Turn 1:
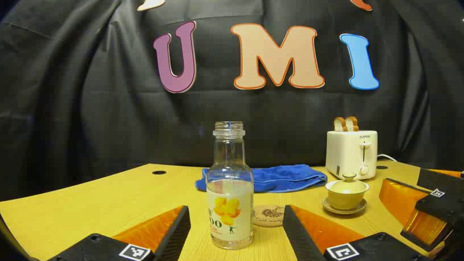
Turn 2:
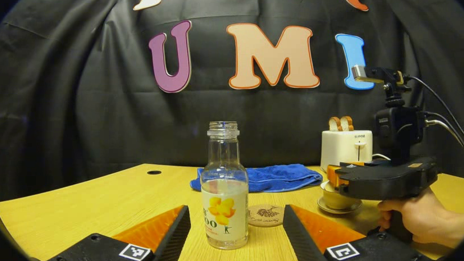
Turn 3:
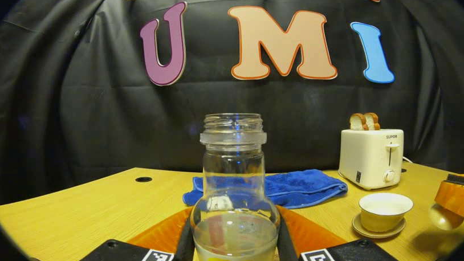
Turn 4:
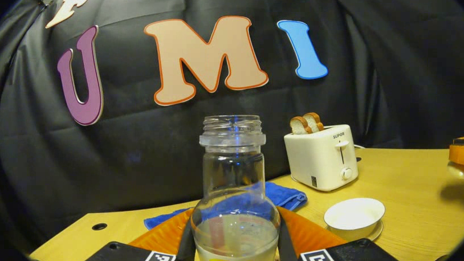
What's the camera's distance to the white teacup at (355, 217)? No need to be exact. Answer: Depth: 17 centimeters.
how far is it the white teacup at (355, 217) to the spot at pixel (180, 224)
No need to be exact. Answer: Straight line: 22 centimeters.
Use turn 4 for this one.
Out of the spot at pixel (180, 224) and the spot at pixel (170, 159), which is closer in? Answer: The nearer one is the spot at pixel (180, 224).
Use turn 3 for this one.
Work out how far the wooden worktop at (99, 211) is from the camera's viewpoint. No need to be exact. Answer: 27 centimeters from the camera.
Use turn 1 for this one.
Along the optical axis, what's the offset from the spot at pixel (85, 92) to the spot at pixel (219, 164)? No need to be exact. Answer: Close to -48 centimeters.
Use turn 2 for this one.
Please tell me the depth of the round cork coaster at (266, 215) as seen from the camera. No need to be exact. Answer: 30 centimeters, roughly.
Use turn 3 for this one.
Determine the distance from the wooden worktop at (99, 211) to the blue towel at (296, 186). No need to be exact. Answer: 43 centimeters
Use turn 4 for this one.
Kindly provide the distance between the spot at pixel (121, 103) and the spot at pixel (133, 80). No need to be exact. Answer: About 8 centimeters, straight-line.
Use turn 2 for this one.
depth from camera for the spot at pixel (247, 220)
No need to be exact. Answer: Close to 21 centimeters.
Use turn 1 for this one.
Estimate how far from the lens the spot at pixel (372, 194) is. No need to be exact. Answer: Estimated at 30 centimeters.
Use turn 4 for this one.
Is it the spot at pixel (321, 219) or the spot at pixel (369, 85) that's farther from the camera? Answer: The spot at pixel (369, 85).
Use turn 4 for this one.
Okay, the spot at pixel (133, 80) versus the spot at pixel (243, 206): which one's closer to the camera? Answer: That's the spot at pixel (243, 206).
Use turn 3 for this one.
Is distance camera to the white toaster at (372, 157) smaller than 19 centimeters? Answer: no
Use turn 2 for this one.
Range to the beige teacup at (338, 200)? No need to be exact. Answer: Depth: 26 centimeters.
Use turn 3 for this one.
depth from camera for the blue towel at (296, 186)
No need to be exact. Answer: The blue towel at (296, 186) sits about 36 centimeters away.
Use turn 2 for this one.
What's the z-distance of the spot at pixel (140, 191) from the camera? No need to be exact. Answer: 42 centimeters.
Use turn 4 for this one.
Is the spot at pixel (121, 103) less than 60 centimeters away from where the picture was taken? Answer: yes
